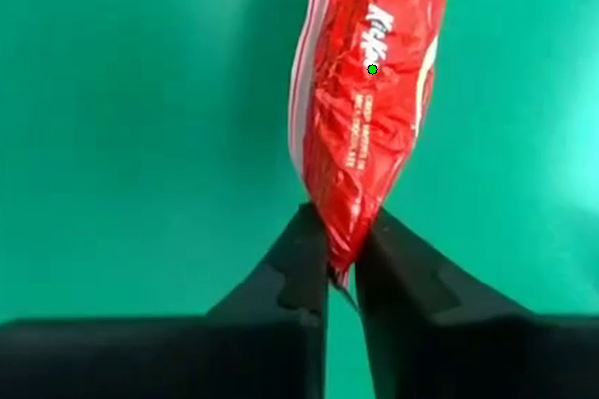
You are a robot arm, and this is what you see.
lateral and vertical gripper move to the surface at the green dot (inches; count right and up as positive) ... [+0.1, +1.6]
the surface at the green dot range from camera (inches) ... 3.4
